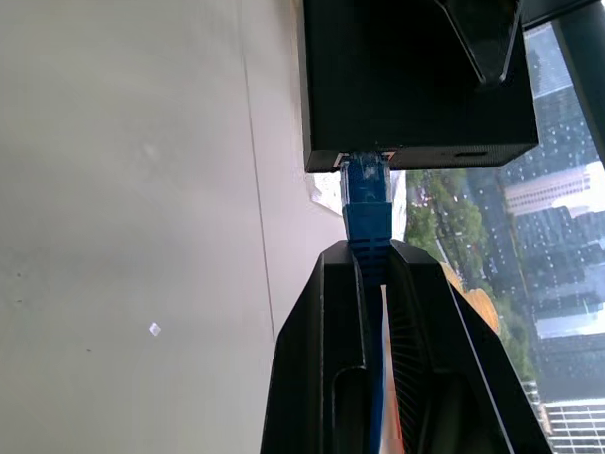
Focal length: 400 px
The actual distance between the spot at (344, 242) and the spot at (389, 46) is close to 4.6 cm.
In this photo, of the spot at (244, 132) and the spot at (366, 247), the one closer to the camera is the spot at (366, 247).
The spot at (494, 337) is at a depth of 6.6 cm.
A straight line from the spot at (331, 314) to the spot at (19, 256) would be 13.0 cm long.
Along the viewing axis, the spot at (389, 46) lies beyond the spot at (331, 314) by 2.2 cm.
Between the spot at (19, 256) and the spot at (344, 242), the one that lies farther from the camera is the spot at (19, 256).
